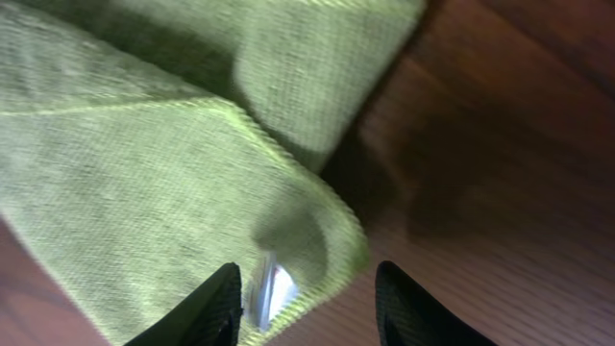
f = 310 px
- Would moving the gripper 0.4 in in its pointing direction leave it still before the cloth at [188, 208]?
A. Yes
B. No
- A.
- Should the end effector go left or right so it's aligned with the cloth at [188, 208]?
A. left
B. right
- A.
